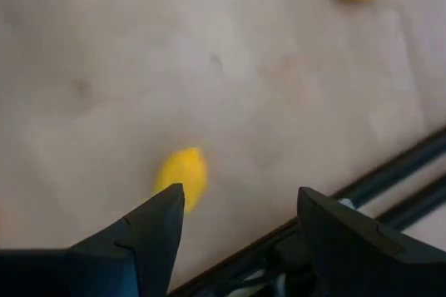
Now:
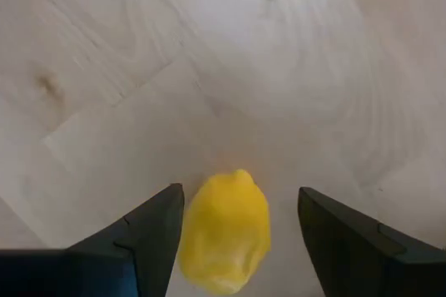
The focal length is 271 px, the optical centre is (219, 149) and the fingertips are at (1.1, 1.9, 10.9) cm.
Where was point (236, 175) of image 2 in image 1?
[190, 151]
